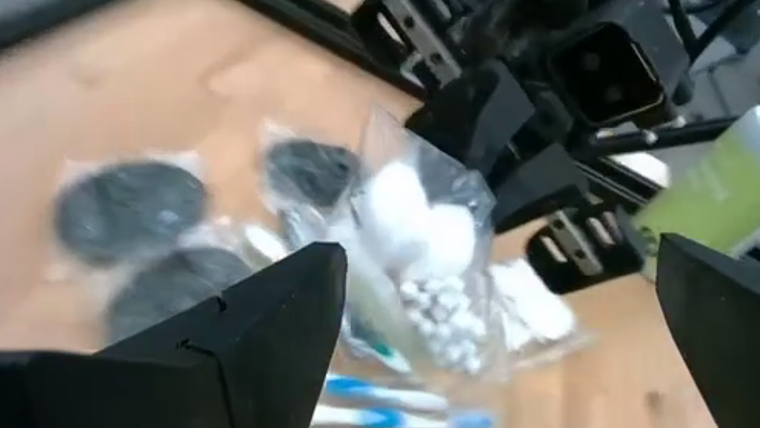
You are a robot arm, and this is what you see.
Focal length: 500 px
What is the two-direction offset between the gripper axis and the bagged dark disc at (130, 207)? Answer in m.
left: 0.240, then down: 0.093
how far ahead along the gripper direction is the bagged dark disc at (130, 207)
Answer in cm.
22.1
